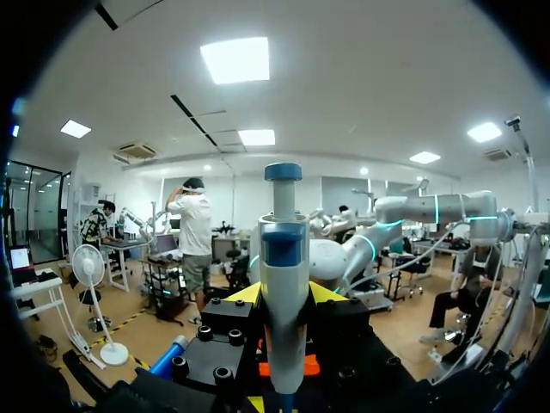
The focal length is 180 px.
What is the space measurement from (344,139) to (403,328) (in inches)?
123.00

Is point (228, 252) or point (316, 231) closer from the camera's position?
point (316, 231)

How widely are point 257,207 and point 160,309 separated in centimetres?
395.3

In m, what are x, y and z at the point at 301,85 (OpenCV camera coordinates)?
(0.190, -1.414, 1.620)

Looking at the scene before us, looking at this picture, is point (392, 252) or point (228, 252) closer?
point (392, 252)

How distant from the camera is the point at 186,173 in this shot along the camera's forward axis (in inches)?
187.39

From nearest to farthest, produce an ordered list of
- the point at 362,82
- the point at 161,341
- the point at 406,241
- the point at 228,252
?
the point at 161,341, the point at 362,82, the point at 406,241, the point at 228,252

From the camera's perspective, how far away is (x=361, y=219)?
2056mm

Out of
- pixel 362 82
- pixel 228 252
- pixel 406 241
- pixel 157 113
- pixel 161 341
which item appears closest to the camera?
pixel 161 341

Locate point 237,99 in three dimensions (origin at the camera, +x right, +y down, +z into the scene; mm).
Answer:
(-562, -1411, 1849)

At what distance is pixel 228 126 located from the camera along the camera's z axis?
2.53 meters

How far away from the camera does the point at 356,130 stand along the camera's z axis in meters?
2.61

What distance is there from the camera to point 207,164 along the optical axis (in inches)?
162.52

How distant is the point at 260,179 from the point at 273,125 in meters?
2.76

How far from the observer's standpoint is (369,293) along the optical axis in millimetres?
1923

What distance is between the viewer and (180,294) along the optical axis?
2.15m

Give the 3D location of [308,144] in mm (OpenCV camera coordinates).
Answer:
(473, -1387, 3353)

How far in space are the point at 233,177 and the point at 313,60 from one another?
444.5 centimetres

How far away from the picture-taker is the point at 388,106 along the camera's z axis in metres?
1.75

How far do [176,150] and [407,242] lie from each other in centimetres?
481.8

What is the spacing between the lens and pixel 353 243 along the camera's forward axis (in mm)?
510

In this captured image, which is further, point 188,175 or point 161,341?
point 188,175

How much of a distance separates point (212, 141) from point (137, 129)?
1.48 m
